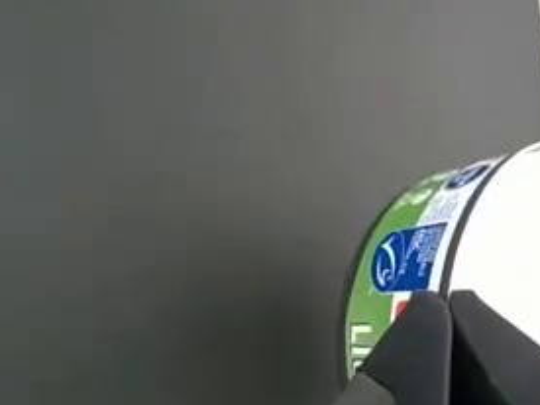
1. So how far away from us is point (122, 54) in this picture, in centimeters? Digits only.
15.8
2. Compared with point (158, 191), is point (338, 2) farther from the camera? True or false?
true
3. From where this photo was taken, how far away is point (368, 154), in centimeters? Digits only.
19.5
